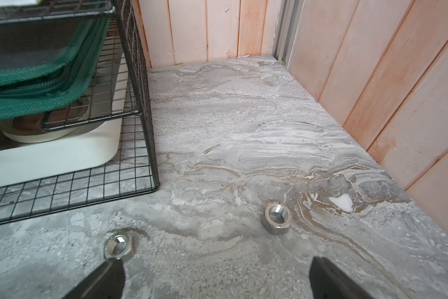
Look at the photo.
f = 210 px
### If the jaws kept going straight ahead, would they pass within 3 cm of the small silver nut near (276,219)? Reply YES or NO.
NO

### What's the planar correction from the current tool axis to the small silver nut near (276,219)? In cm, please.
Move the gripper 5.2 cm right and 4.9 cm down.

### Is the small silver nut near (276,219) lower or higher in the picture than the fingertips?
In the picture, the small silver nut near (276,219) appears higher than the fingertips.

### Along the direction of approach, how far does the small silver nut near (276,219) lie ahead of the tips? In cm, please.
Close to 8.2 cm.

